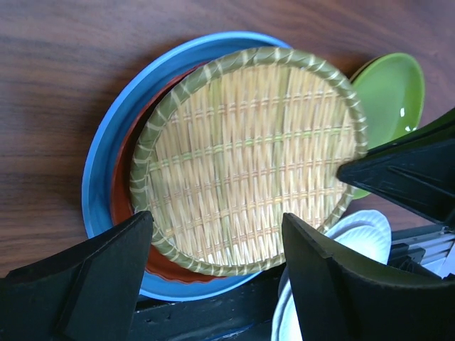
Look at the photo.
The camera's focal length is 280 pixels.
Q1. how far is the blue plate located at <209, 47> in front of gripper along the direction its pointing
a: 29 mm
b: 75 mm
c: 47 mm
A1. b

Q2. i need the depth for the gold woven plate located at <244, 145>
a: 904 mm
b: 541 mm
c: 323 mm
d: 193 mm
A2. d

Q3. For the green plate located at <389, 84>, what's the left/right correction for the gripper?
a: 173 mm right
b: 173 mm left
A3. a

